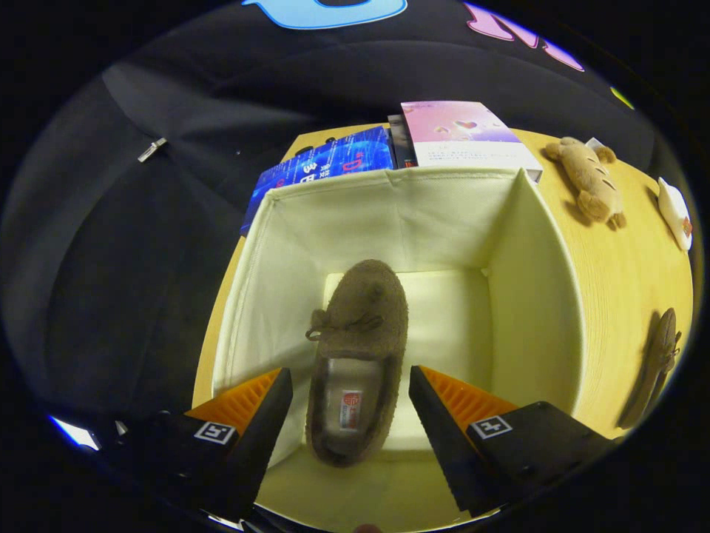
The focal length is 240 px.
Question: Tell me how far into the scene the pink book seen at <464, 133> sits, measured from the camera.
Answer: 25 cm.

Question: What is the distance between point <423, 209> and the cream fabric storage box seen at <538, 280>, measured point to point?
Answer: 10 cm.

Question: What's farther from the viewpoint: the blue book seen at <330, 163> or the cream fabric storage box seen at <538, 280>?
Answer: The blue book.

